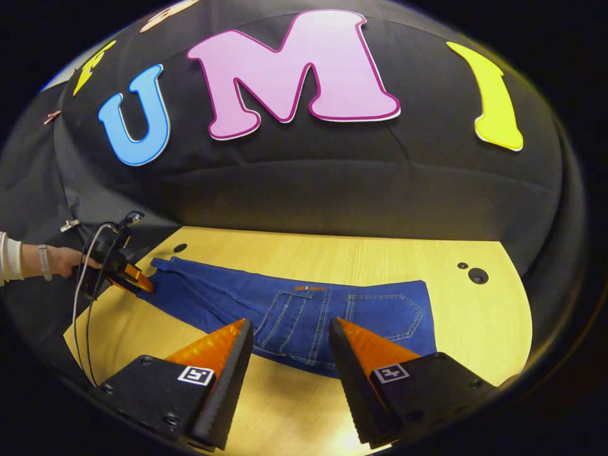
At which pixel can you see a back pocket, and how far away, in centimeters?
[384, 313], 27.8 centimeters

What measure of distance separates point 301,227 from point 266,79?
0.421m

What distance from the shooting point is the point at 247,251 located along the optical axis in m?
0.553

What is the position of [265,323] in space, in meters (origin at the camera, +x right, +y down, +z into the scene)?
(-0.065, 0.191, 0.314)

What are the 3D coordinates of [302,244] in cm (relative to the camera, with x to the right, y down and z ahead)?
(-0.4, 5.0, 55.2)

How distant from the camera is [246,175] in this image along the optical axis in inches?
17.64

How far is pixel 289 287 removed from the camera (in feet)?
1.302

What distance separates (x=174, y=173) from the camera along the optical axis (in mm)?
477

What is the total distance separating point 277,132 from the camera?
0.349m

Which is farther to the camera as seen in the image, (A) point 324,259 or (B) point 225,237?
(B) point 225,237

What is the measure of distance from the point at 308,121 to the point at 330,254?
1.141 feet

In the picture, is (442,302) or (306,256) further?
(306,256)

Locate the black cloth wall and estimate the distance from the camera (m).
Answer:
[321, 190], 0.443 m

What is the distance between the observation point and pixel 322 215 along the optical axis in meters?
0.501

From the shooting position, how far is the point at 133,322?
12.39 inches

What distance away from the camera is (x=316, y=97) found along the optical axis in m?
0.283

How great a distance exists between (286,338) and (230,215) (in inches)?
17.19

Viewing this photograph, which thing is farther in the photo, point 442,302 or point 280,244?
point 280,244

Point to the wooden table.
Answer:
(486, 329)

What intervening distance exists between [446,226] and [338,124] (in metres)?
0.379
